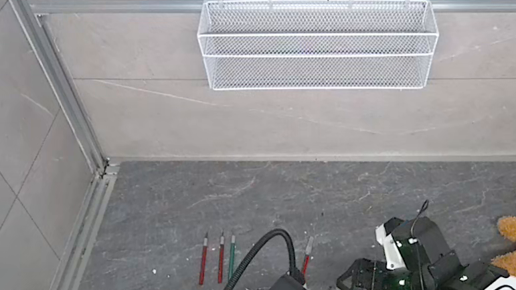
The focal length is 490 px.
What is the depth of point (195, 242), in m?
1.079
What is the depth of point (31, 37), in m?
0.968
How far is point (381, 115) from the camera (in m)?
1.170
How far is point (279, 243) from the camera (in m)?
0.742
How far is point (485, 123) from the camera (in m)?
1.191
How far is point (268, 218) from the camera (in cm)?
112.3
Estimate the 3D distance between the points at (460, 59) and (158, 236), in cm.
76.6
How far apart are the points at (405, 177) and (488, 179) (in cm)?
20.4
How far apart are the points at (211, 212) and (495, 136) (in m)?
0.723
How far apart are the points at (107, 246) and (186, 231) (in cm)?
17.3
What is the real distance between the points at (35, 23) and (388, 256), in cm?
80.7
